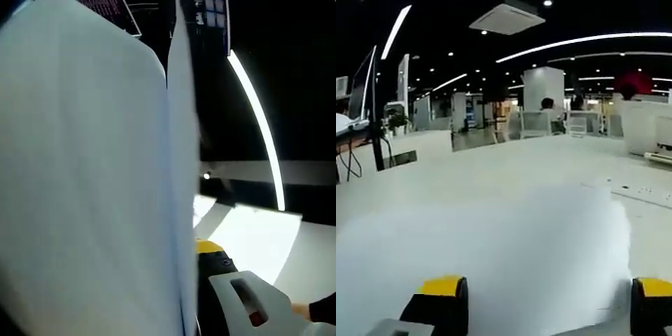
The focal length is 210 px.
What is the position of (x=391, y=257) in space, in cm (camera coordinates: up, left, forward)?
(-7.1, 10.0, 14.6)

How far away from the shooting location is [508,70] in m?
4.981

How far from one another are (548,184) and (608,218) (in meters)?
0.122

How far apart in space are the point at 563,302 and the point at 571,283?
16 millimetres

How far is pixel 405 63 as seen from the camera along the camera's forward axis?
111.87 inches

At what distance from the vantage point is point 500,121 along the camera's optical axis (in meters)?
4.772

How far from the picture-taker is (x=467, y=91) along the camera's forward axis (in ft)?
16.461

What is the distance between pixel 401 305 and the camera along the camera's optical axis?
0.319 feet

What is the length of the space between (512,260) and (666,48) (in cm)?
518.9

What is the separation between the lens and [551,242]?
0.154 meters

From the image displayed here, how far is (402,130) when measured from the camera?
2.935 meters

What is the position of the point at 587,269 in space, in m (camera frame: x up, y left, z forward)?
(-0.068, -0.054, 0.118)

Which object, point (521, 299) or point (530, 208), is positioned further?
point (530, 208)

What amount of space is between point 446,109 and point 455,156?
16.211ft

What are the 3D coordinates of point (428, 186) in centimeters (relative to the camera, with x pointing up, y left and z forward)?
(-2.8, 12.6, 32.5)

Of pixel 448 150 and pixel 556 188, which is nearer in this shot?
pixel 556 188

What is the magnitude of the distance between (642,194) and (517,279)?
0.209m

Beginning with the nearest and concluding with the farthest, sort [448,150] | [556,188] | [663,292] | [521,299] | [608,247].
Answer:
[663,292]
[521,299]
[608,247]
[556,188]
[448,150]

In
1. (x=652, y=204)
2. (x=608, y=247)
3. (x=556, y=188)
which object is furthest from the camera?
(x=556, y=188)

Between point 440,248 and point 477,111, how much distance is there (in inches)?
199.74

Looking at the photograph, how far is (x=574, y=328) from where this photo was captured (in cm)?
7.5

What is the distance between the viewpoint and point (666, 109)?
0.356 meters

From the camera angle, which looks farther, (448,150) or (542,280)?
(448,150)
